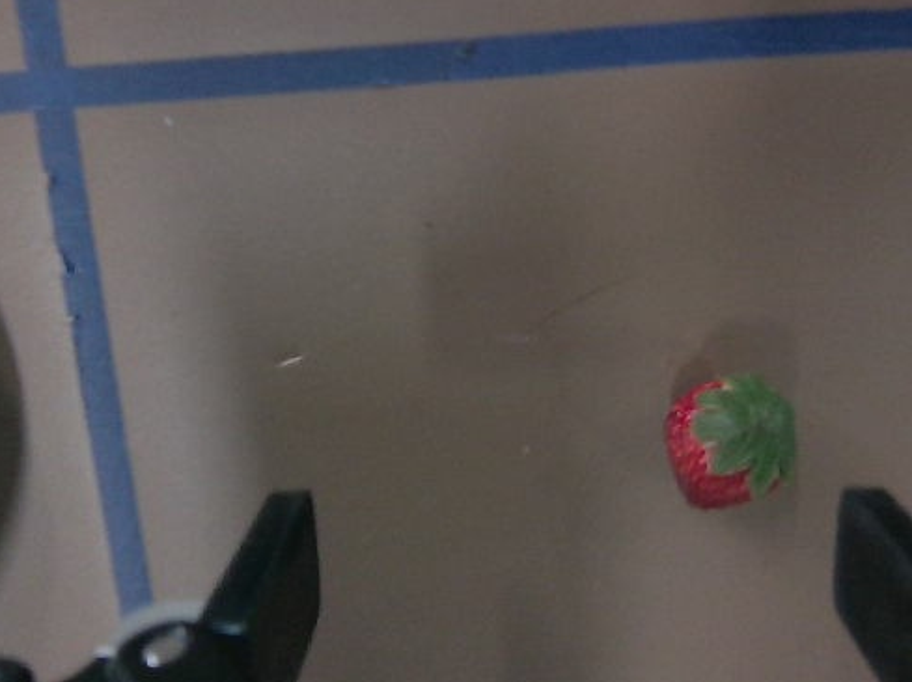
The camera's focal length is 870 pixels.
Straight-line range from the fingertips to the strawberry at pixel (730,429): 8.0 cm.
